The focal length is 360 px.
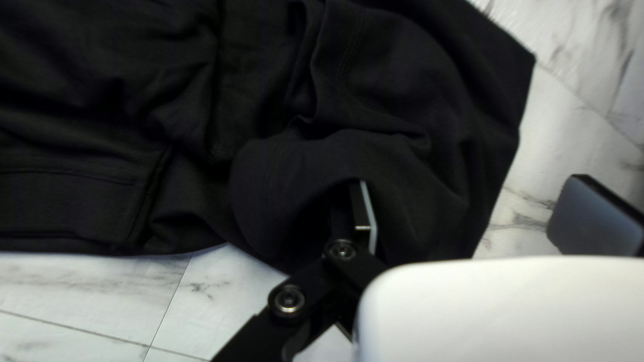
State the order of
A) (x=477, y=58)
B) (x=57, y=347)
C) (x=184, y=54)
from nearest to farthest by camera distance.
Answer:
(x=184, y=54)
(x=57, y=347)
(x=477, y=58)

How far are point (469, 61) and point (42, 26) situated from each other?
23.2 cm

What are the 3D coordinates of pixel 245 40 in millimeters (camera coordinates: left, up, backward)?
(39, 80, -202)

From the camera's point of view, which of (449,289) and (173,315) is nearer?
(449,289)

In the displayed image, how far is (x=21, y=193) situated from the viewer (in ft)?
0.556

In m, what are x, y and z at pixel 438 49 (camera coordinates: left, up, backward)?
(-0.077, 0.082, -0.219)

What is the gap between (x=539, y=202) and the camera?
12.68 inches

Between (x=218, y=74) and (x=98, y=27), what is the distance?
5.5 cm

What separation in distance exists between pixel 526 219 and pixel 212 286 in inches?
10.77

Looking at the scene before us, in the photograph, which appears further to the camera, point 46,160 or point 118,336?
point 118,336

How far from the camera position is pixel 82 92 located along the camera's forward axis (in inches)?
6.27

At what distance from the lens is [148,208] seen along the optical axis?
0.587ft

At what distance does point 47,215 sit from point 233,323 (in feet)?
0.392

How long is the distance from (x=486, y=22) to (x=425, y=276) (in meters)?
0.238

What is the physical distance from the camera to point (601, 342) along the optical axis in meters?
0.060

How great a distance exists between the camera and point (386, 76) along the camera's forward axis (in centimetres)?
20.8

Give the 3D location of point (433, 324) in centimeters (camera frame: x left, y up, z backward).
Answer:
(-2.2, -2.6, -6.5)

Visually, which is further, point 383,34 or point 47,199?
point 383,34

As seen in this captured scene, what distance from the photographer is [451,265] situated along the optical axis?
7.7 centimetres

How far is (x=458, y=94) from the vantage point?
0.724 feet

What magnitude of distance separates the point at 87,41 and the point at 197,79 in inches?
1.81

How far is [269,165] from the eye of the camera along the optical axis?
6.66 inches

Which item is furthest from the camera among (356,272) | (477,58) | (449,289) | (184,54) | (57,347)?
(477,58)
